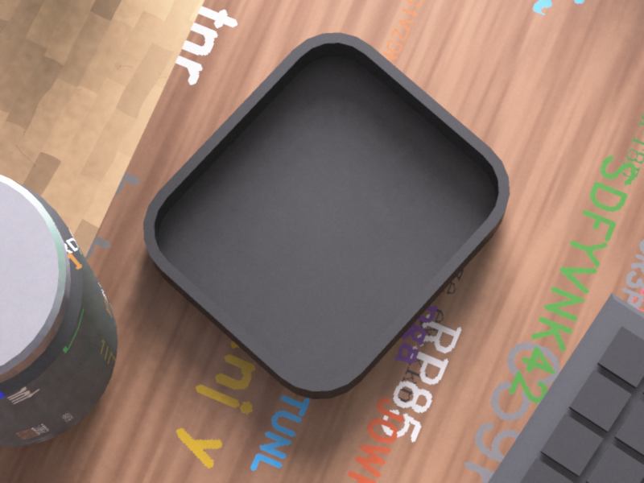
> Does the tray located at (326, 215) fall at a range of less than 100 centimetres from the camera?
Yep
> From the tray located at (326, 215), how far is the point at (263, 320), in centimetres? Say it as you would aloud.
Five centimetres
> Depth estimate for the point at (130, 146), please. (in centimetres) Say it as you would aloud.
Seventy-six centimetres
